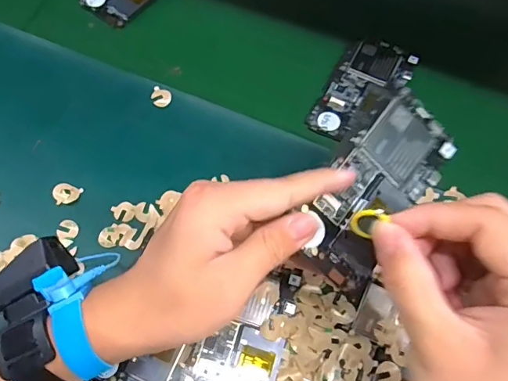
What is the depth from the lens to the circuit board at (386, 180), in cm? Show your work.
Edge pixels: (425, 108), (314, 271)
True size across the line of sight: about 12.3 cm
Size in the image = sqrt((425 - 314)^2 + (271 - 108)^2) = 197 px
Focal length: about 450 px
Distance = focal length * true size / size in the image = 450 * 12.3 / 197 = 28.1 cm
